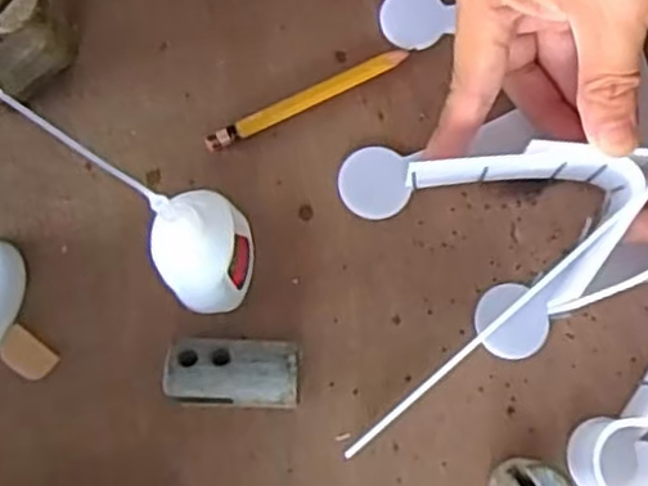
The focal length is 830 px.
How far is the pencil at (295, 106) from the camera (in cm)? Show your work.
Opposite edges: (207, 146), (408, 53)
Physical span across the view ≈ 9.9 cm
Apparent span = sqrt((408 - 207)^2 + (146 - 53)^2) = 221 px
Distance from the camera = focal length * physical span / apparent span = 830 * 9.9 / 221 = 37.2 cm
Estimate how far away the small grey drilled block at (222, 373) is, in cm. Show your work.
Opposite edges: (163, 370), (300, 376)
Physical span across the view ≈ 5.3 cm
Apparent span = sqrt((300 - 163)^2 + (376 - 370)^2) = 137 px
Distance from the camera = focal length * physical span / apparent span = 830 * 5.3 / 137 = 32.1 cm
